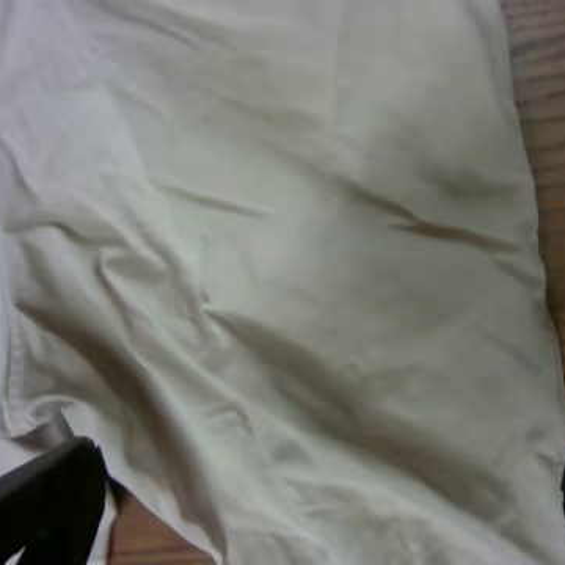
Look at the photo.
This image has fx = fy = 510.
<question>Gripper needs to go left or right to reach the ribbed beige fabric located at 283,331?</question>
<answer>left</answer>
<question>From where this photo was taken, how far away is the ribbed beige fabric located at 283,331? Measure in centimetres. Round it. Leave out the unit.</question>
<answer>28</answer>
